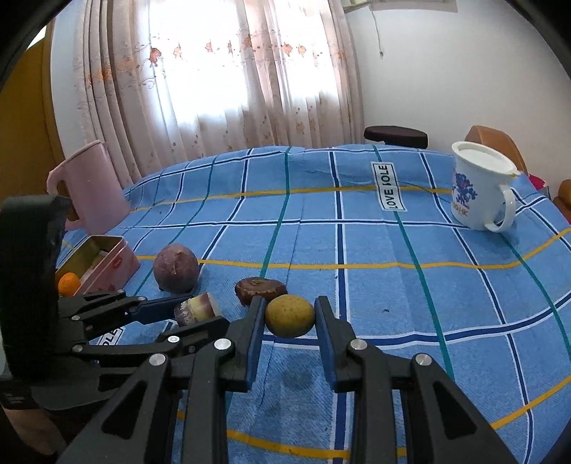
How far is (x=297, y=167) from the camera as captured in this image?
33.8cm

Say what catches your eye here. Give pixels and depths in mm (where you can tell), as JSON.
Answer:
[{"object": "white printed mug", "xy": [478, 185]}, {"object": "round yellow-green fruit", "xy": [289, 316], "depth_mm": 108}, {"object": "open pink tin box", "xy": [107, 262], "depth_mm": 204}, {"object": "orange", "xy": [68, 283]}, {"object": "pink jug", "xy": [93, 185]}]

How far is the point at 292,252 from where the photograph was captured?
0.23m

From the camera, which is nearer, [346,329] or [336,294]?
[346,329]

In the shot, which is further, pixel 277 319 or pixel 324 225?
pixel 324 225

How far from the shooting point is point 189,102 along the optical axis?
3.028ft

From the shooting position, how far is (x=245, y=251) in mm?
245

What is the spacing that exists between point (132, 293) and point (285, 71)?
1658 millimetres

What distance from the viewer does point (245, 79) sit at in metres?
1.07

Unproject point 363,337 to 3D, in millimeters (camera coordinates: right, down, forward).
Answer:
(53, 65, 140)

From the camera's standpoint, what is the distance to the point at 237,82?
3.485ft

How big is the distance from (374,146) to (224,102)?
1.14 metres

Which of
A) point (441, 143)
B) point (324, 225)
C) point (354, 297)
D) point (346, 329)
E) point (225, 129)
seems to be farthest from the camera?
point (441, 143)

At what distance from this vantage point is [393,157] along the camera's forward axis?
11.77 inches

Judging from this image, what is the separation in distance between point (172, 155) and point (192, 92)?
15.18 inches

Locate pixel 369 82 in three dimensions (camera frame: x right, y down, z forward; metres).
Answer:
(0.886, -1.760, 1.761)

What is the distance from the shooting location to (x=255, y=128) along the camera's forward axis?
4.172ft

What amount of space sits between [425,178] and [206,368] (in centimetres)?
35.4
